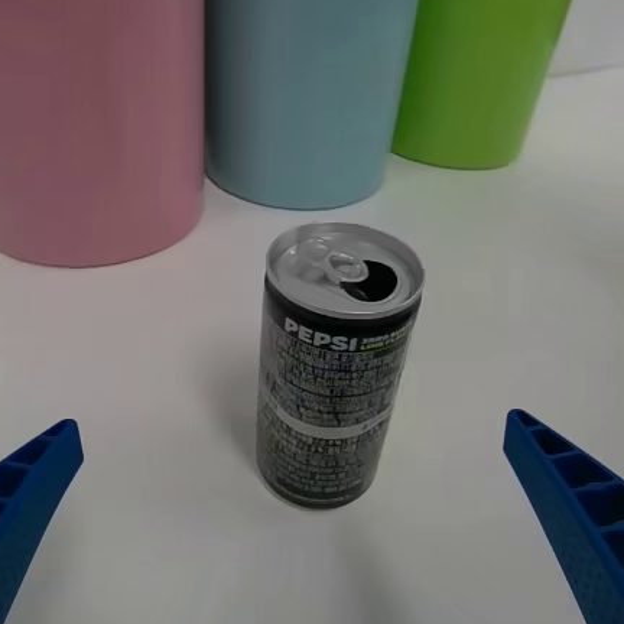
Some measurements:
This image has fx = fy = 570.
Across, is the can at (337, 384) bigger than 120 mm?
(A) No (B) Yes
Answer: A
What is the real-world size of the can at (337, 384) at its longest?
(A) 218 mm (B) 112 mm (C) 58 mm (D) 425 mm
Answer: B
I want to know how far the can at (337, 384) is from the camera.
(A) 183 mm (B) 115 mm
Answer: A
